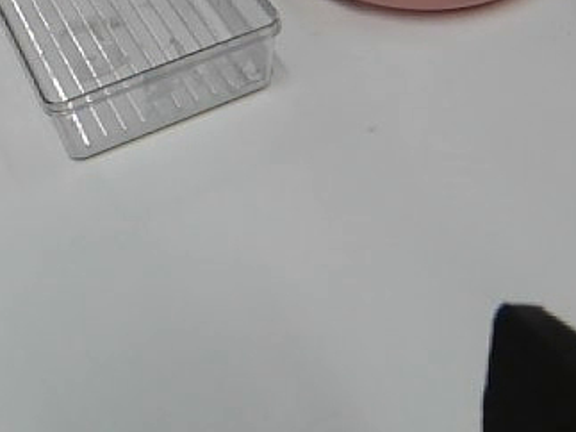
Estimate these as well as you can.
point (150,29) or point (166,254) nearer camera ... point (166,254)
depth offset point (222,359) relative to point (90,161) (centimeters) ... -6.7
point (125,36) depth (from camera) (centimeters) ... 52.1
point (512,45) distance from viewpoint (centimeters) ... 51.7
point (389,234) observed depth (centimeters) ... 43.8
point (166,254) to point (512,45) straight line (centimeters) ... 24.0
